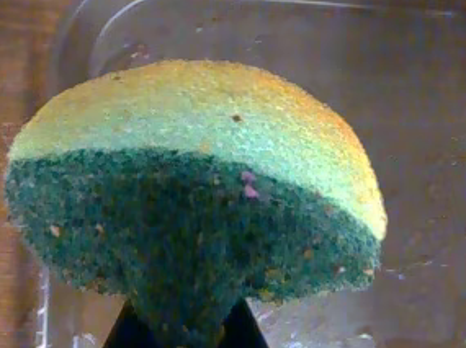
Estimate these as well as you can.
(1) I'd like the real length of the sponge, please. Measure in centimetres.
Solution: 5.4 cm
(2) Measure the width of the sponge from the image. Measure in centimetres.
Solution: 3.7 cm
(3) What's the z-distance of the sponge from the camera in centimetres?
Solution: 7.2 cm
